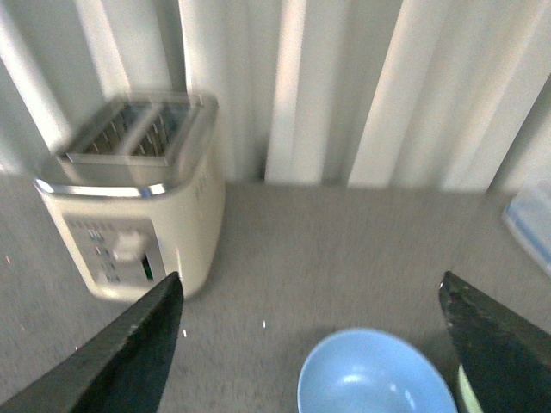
How far in front of the end effector tip, along its axis, is the blue bowl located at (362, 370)? I need it in centimeters. Roughly is fine. Number only.
14
To get my fingers lined up with the blue bowl, which way and how far do I move sideways? I need it in centimeters. Roughly is fine.
8 to the right
